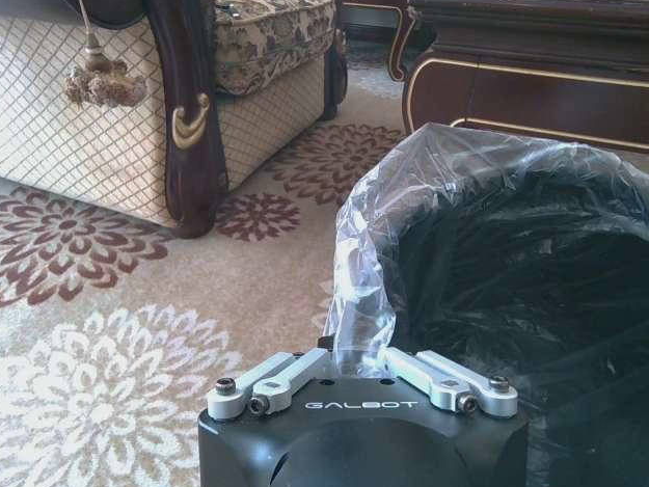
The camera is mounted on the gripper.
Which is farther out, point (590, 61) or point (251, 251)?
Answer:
point (251, 251)
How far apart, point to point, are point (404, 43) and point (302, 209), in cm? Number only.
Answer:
127.3
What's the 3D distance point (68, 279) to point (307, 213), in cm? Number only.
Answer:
56.6
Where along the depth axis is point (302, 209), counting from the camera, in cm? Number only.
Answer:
109.1
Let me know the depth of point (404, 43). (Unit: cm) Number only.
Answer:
192.9
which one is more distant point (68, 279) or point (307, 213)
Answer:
point (307, 213)
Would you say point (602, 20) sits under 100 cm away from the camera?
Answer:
yes
